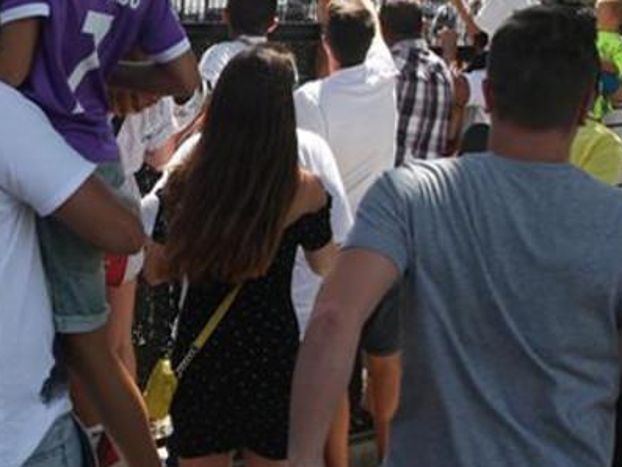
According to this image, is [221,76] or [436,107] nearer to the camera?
[221,76]

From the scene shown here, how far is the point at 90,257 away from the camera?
388cm

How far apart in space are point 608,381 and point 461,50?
261 inches

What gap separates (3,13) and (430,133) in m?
4.35

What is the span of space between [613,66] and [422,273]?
6809 mm

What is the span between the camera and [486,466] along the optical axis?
3801 mm

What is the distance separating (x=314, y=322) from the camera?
12.4 feet

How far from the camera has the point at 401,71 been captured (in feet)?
27.5

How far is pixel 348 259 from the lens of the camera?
3.84 meters

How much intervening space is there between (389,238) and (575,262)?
389 millimetres

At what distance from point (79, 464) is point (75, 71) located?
44.2 inches

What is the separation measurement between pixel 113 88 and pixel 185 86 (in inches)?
7.6

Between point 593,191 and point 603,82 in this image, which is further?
point 603,82

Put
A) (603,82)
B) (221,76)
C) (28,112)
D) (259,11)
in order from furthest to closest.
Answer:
1. (603,82)
2. (259,11)
3. (221,76)
4. (28,112)

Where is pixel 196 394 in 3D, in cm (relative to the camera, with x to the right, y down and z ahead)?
(-38, 53, 584)

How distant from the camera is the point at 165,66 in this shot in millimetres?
4635

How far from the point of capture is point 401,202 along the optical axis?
385 cm

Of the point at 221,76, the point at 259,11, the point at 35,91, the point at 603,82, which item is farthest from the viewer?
the point at 603,82

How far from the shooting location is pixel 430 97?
27.7 ft

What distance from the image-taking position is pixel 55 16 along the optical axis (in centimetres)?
431

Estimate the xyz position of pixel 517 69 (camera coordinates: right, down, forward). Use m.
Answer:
(0.45, -0.36, 3.88)

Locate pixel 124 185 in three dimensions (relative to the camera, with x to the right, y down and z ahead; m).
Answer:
(-0.55, -0.14, 5.19)
